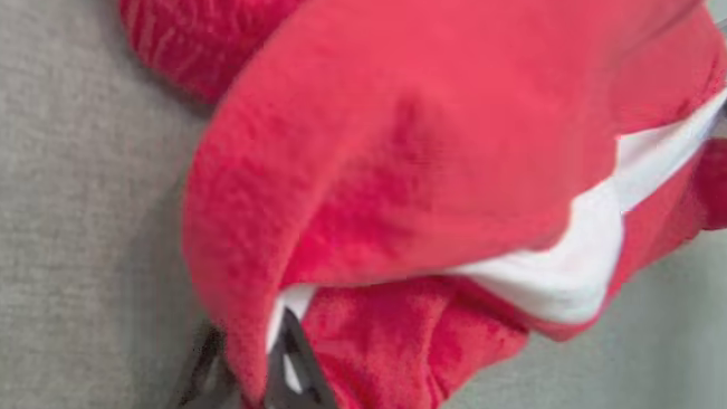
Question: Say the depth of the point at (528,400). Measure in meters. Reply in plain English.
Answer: Seen from the camera, the point at (528,400) lies at a depth of 0.202 meters.

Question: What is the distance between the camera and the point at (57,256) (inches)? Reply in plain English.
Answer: From where the picture was taken, the point at (57,256) is about 3.6 inches away.

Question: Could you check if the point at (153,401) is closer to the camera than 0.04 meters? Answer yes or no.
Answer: no

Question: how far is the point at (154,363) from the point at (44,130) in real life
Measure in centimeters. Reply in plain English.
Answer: Straight-line distance, the point at (44,130) to the point at (154,363): 4.9 centimeters.

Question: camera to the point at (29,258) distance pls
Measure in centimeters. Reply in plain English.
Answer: The point at (29,258) sits 8.8 centimeters from the camera.

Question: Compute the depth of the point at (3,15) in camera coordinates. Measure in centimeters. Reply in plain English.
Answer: The point at (3,15) appears at a camera distance of 9.7 centimeters.

